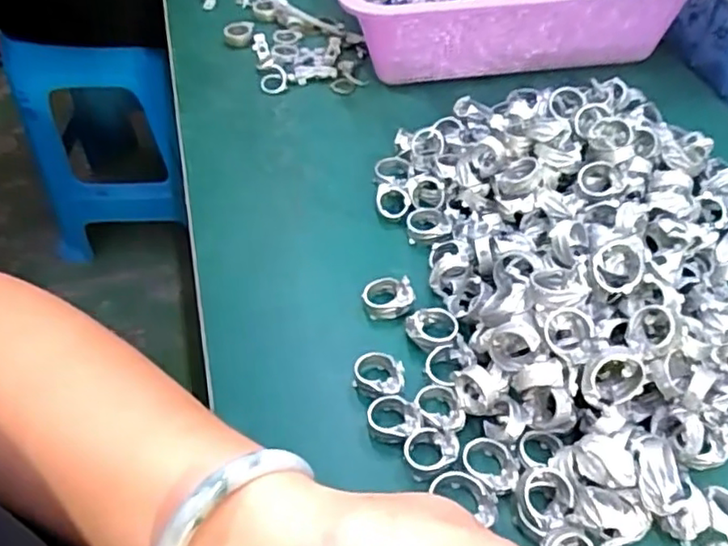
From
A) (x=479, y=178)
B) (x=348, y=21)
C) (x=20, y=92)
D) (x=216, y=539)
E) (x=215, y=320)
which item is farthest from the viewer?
(x=20, y=92)

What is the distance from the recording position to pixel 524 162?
0.41 metres

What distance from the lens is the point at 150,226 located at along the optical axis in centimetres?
134.3

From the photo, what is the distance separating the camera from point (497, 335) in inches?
12.54

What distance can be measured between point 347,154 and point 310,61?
5.26 inches

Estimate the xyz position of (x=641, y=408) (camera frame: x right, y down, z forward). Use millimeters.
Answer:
(144, 70, 327)

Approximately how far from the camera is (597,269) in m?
0.33

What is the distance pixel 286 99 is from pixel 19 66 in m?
0.84

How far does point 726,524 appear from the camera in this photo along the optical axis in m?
0.28

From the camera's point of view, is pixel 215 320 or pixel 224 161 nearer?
pixel 215 320

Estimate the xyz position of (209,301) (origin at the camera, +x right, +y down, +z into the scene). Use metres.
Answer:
(-0.093, 0.017, 0.394)

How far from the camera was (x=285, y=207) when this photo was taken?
1.480ft

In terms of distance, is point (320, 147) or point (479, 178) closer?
point (479, 178)

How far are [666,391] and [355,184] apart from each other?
24.9 centimetres

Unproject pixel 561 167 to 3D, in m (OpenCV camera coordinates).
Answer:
(0.127, -0.067, 0.412)

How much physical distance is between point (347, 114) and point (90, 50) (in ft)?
2.52

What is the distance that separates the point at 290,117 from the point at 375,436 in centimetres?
29.1

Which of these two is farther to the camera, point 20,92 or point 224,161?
point 20,92

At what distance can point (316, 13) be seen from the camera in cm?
62.9

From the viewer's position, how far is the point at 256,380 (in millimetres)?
357

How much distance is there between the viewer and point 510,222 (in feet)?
1.31

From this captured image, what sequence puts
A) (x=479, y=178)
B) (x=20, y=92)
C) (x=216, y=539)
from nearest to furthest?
(x=216, y=539) < (x=479, y=178) < (x=20, y=92)

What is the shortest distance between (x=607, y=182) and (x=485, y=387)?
0.17m
